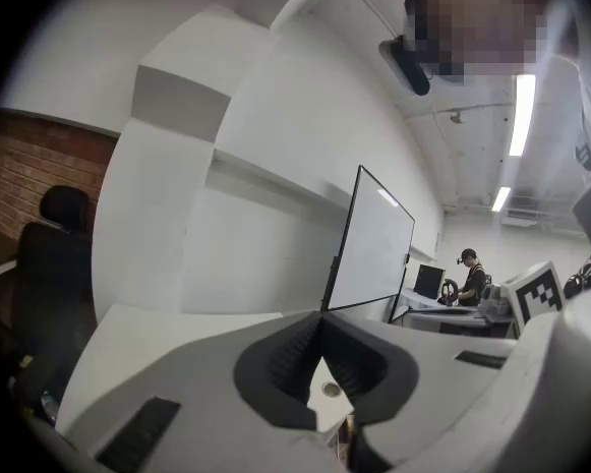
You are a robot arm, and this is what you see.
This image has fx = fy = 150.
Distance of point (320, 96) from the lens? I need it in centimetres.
95.2 centimetres
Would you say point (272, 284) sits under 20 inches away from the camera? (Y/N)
N
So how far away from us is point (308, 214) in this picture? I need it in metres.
1.163 metres
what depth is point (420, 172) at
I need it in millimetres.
2474 millimetres
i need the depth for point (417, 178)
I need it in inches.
92.8 inches
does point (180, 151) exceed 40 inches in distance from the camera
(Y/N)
N
